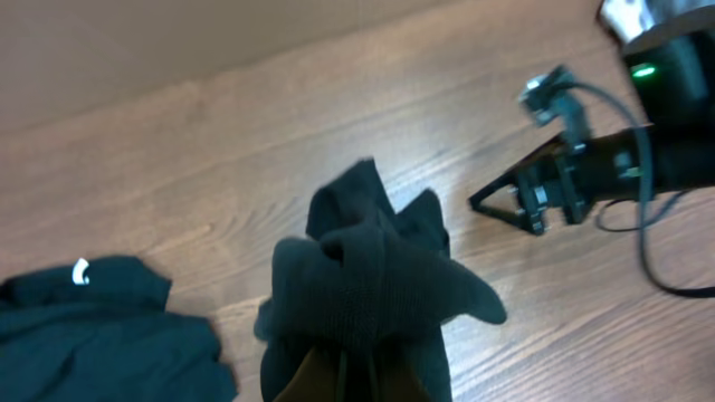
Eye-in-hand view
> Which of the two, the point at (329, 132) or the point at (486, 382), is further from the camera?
the point at (329, 132)
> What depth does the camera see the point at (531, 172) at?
~31.4 cm
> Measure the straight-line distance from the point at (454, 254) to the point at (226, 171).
~36.0 cm
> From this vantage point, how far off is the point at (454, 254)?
~51.1 cm
